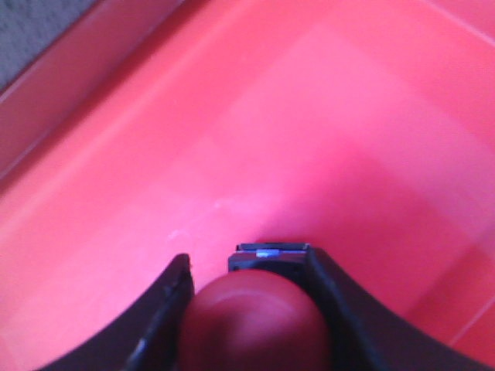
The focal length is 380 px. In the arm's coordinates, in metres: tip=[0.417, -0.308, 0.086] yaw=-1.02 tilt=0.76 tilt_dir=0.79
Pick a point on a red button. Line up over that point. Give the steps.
Red button: at (259, 321)
Going straight down, the gripper lands at: (254, 281)
Error right in the image ≈ 0.007 m
Error up in the image ≈ -0.012 m
Image right, in the arm's axes = (cos(yaw), sin(yaw)) = (cos(-1.02), sin(-1.02)) = (0.523, -0.852)
Image up, in the arm's axes = (-sin(yaw), cos(yaw)) = (0.852, 0.523)
Move = error right · image right + error up · image up = 0.007 · (0.523, -0.852) + (-0.012) · (0.852, 0.523) = (-0.007, -0.012) m
New position = tip + move = (0.417, -0.308) + (-0.007, -0.012) = (0.410, -0.320) m
Distance to move = √((-0.007)² + (-0.012)²) = 0.014 m
Lined up before the move (within 0.02 m)? 0.014 < 0.02, so yes
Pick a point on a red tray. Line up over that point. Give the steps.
Red tray: at (309, 116)
Going straight down, the gripper lands at: (254, 281)
Error right in the image ≈ 0.019 m
Error up in the image ≈ 0.082 m
Image right, in the arm's axes = (cos(yaw), sin(yaw)) = (cos(-1.02), sin(-1.02)) = (0.523, -0.852)
Image up, in the arm's axes = (-sin(yaw), cos(yaw)) = (0.852, 0.523)
Move = error right · image right + error up · image up = 0.019 · (0.523, -0.852) + 0.082 · (0.852, 0.523) = (0.080, 0.027) m
New position = tip + move = (0.417, -0.308) + (0.080, 0.027) = (0.497, -0.281) m
Distance to move = √(0.080² + 0.027²) = 0.084 m
Lined up before the move (within 0.02 m)? 0.084 ≥ 0.02, so no
